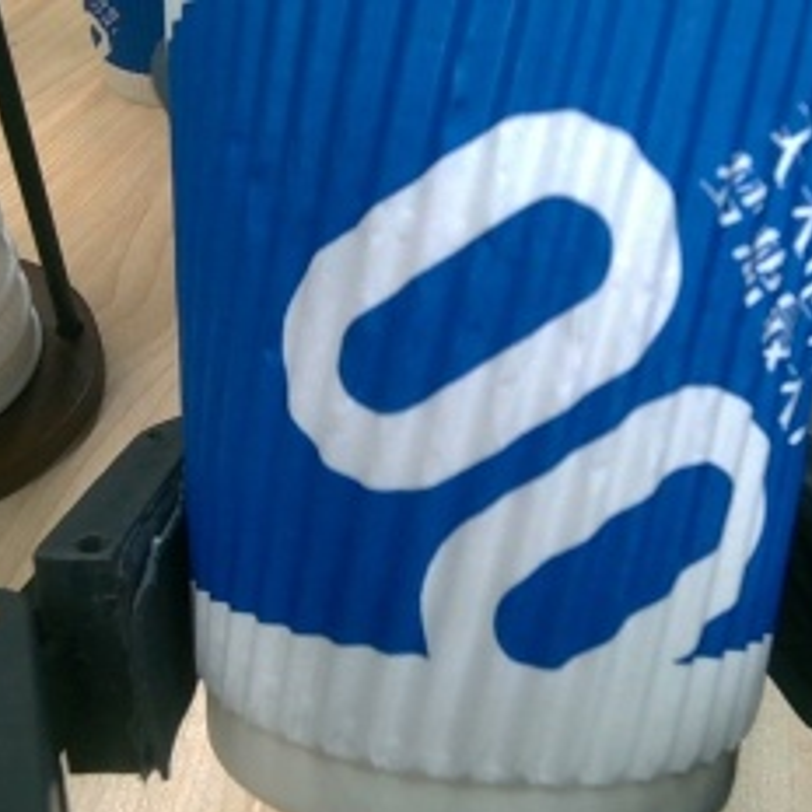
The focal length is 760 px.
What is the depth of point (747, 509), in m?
0.061
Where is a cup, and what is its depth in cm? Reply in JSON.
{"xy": [512, 201], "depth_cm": 5.1}
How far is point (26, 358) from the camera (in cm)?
22.7
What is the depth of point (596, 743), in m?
0.061
